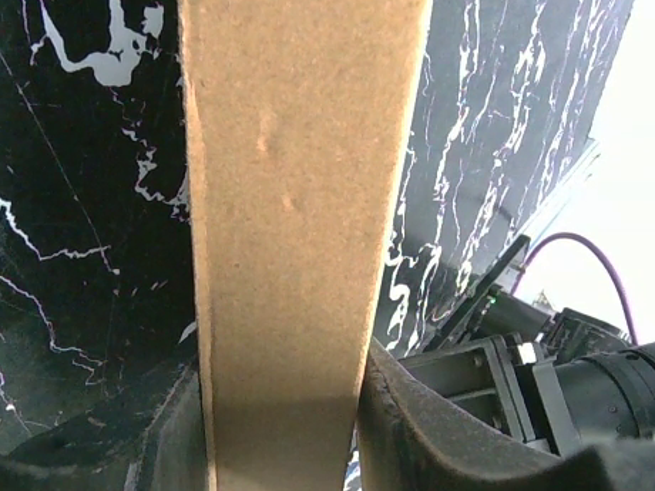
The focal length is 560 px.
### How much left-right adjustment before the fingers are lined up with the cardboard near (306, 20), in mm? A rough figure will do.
4 right

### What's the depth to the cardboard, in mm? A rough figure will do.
71

